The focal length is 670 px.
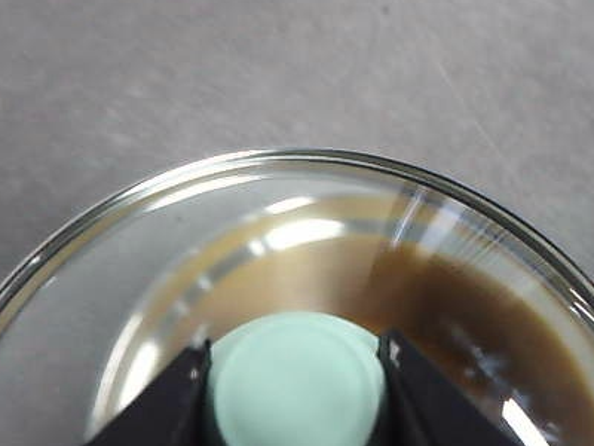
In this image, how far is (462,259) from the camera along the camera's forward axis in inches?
6.59

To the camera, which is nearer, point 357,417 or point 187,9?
point 357,417

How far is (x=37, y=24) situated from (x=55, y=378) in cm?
41.7

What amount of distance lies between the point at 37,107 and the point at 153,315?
34.0cm

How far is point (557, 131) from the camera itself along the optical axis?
1.404ft

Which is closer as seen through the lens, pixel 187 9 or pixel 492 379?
pixel 492 379

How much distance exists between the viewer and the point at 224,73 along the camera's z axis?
466 millimetres

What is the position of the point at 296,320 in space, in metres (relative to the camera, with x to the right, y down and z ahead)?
(0.000, 0.016, 0.114)

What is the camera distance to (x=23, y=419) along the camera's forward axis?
14.7 cm

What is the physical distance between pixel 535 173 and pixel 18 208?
31.4cm

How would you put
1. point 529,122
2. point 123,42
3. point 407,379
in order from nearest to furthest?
1. point 407,379
2. point 529,122
3. point 123,42

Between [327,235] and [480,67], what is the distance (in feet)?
1.09

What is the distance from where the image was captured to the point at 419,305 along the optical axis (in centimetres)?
16.7

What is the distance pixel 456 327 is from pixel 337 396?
6.5 cm

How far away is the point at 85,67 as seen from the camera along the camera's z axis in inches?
18.61

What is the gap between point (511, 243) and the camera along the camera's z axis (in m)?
0.17

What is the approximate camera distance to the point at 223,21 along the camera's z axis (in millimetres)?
495

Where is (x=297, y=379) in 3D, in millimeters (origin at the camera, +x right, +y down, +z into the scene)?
(0, 25, 109)

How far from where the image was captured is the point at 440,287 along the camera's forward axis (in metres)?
0.17

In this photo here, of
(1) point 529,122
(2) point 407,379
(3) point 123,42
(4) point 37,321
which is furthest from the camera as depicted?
(3) point 123,42

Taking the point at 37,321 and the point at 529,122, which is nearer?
the point at 37,321

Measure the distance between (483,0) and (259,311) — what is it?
0.41 meters

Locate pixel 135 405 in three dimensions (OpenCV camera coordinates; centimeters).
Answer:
(-2.3, 2.6, 9.7)
